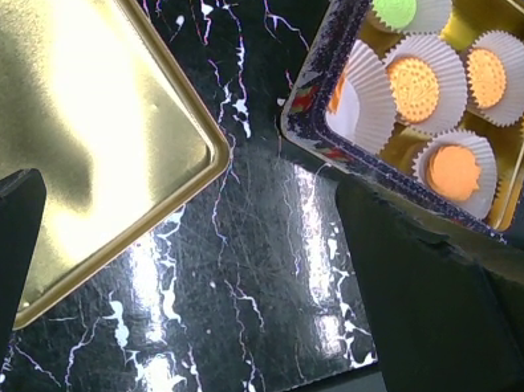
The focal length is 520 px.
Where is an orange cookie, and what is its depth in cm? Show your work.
Location: (415, 89)
Edges: (406, 57), (424, 119)
Apparent span = sqrt((424 - 406)^2 + (119 - 57)^2) = 65 px
Actual span: about 4.8 cm
Distance from the camera = focal length * actual span / apparent span = 520 * 4.8 / 65 = 38.4 cm
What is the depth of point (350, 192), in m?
0.142
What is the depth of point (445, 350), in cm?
8.9
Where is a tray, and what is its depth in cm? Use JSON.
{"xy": [41, 69], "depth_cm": 31.3}
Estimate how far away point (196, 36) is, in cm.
34.9
